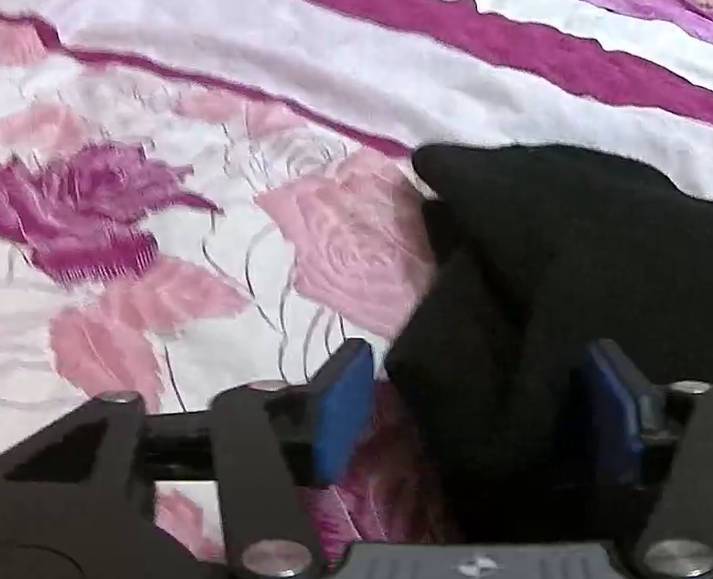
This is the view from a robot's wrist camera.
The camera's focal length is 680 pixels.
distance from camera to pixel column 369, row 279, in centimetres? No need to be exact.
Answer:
Depth: 26 cm.
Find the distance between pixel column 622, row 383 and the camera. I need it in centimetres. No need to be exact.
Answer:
About 11 cm.
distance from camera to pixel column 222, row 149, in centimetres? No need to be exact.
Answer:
About 30 cm from the camera.
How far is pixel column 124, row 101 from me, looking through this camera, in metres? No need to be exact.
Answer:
Estimated at 0.31 m.
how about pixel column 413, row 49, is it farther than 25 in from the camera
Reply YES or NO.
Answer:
NO
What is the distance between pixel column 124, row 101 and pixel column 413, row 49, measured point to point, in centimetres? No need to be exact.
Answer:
I get 22 cm.
